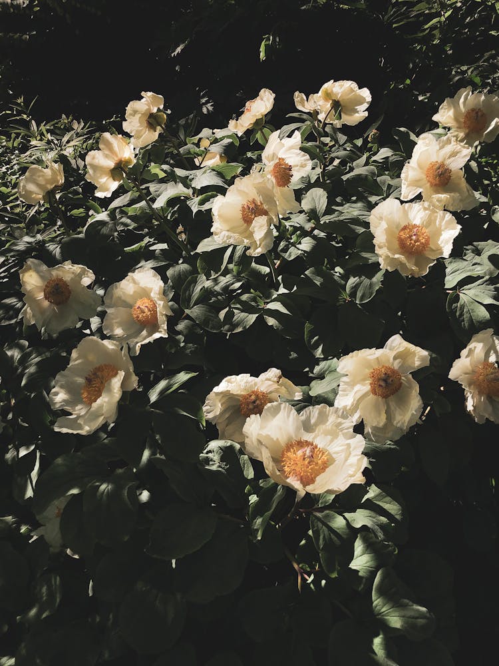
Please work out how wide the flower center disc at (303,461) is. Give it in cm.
roughly 4.5 cm

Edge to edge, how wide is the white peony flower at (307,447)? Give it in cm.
roughly 12.2 cm

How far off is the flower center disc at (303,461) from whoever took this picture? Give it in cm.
roughly 75.2 cm

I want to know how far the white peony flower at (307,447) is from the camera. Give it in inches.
roughly 30.0 in

